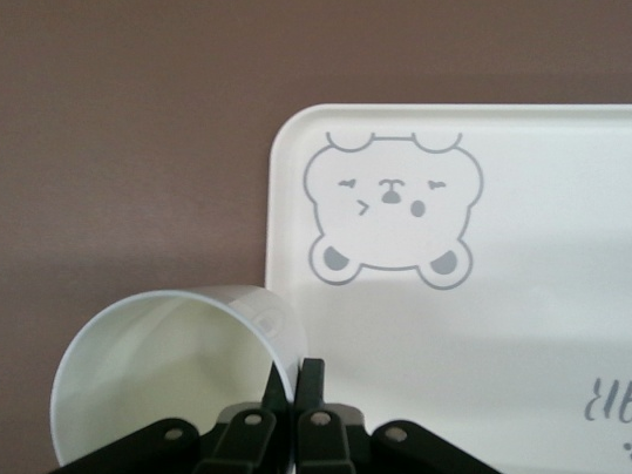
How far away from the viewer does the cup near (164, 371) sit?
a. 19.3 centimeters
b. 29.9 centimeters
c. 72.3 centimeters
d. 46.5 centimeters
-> a. 19.3 centimeters
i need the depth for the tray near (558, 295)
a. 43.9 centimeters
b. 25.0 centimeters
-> b. 25.0 centimeters
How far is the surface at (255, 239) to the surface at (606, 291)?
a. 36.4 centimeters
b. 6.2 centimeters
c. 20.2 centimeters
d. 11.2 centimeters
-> c. 20.2 centimeters
